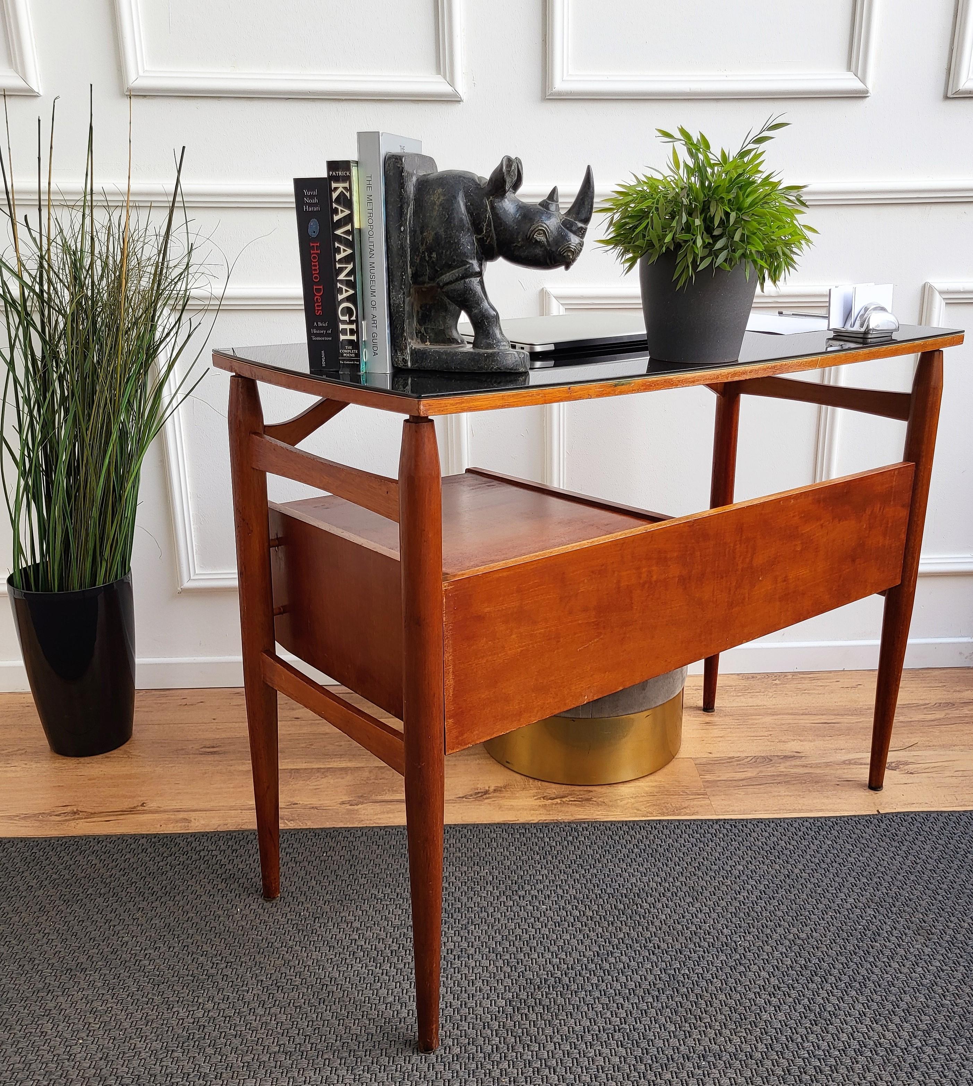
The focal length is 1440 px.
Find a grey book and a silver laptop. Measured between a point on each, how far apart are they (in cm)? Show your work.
Grey book: pixel (376, 241), depth ~ 168.6 cm
Silver laptop: pixel (572, 332), depth ~ 194.5 cm
Offset in the image plane ~ 25.6 cm
Depth offset = 194.5 - 168.6 = 25.9 cm
Distance = sqrt(offset in the image plane**2 + depth offset**2) = sqrt(25.6**2 + 25.9**2) = 36.4 cm
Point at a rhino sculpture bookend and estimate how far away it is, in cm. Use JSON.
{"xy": [459, 254], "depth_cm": 169.9}
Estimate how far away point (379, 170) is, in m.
1.660
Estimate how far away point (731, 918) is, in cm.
197.4
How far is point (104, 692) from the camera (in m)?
2.451
